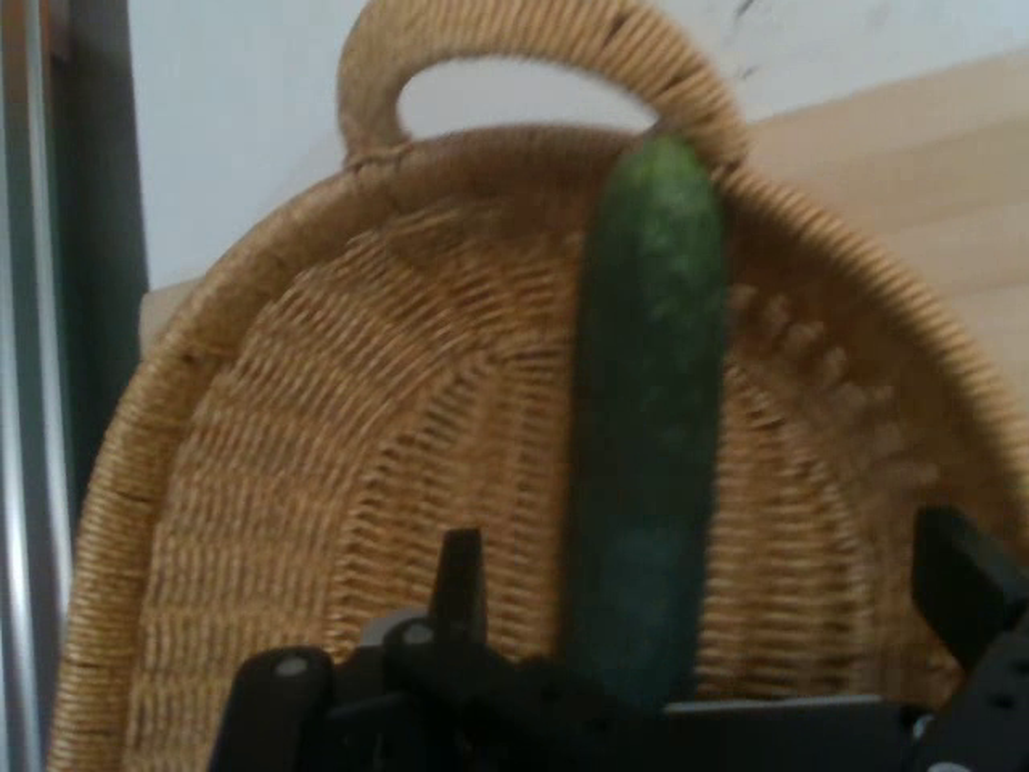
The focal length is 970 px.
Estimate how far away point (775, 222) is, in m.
0.234
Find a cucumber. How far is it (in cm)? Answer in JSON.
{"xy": [651, 404], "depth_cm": 22.9}
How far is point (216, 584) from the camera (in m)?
0.317
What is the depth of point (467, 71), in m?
0.358
